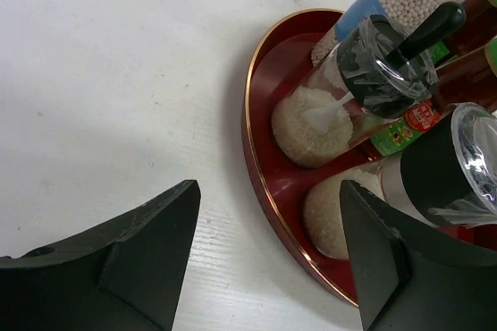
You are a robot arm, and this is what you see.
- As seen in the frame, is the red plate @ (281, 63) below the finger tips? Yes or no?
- No.
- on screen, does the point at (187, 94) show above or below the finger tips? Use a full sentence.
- In the photo, the point at (187, 94) is above the finger tips.
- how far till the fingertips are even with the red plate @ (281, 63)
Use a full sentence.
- The axial distance from the jaws to the red plate @ (281, 63) is 17.6cm.
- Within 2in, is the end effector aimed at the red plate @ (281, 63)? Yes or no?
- No.
